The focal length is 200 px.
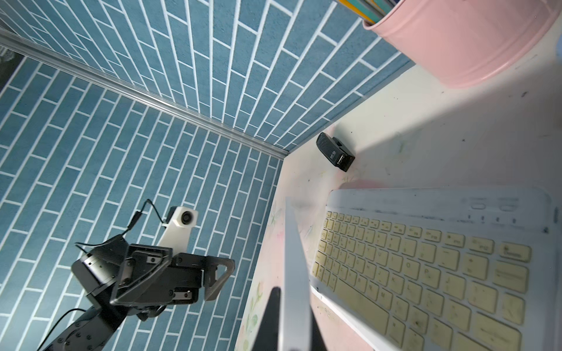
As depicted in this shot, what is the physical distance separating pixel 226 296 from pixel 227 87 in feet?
2.043

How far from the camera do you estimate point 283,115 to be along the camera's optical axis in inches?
22.13

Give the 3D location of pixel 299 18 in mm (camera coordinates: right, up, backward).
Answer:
(23, 229, -297)

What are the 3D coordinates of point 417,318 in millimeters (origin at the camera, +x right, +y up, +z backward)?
(110, -105, -162)

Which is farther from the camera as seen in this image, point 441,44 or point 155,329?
point 155,329

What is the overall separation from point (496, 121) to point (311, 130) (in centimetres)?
44.2

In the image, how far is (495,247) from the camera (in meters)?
0.132

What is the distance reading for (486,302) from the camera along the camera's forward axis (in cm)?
12.7

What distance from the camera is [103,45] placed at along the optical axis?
49.1 centimetres

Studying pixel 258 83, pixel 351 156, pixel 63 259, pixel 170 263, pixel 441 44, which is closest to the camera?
pixel 441 44

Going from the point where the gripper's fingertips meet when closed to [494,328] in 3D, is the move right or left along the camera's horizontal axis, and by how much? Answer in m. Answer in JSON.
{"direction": "right", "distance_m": 0.129}

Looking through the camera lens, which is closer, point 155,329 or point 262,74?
point 262,74

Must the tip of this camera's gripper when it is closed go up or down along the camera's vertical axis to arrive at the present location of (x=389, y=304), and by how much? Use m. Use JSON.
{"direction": "down", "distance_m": 0.058}

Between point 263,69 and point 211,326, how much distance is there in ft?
2.433

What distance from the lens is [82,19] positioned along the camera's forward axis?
42.7cm

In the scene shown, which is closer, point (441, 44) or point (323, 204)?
point (441, 44)

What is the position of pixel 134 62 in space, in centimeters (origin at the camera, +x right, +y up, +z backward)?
(-39.1, 29.2, -51.9)

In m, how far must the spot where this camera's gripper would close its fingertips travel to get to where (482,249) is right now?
0.144

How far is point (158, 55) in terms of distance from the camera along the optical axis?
18.31 inches

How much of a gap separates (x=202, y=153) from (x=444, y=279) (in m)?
0.713

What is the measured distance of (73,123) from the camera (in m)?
0.595

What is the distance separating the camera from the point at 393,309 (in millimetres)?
182

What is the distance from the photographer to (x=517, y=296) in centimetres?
11.7

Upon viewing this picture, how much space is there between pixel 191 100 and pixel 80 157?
0.362m

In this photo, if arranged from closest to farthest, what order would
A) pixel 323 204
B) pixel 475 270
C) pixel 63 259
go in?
pixel 475 270
pixel 323 204
pixel 63 259

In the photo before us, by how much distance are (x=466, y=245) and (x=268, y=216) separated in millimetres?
652

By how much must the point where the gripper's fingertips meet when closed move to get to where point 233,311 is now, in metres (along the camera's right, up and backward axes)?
(-0.175, -0.371, -0.590)
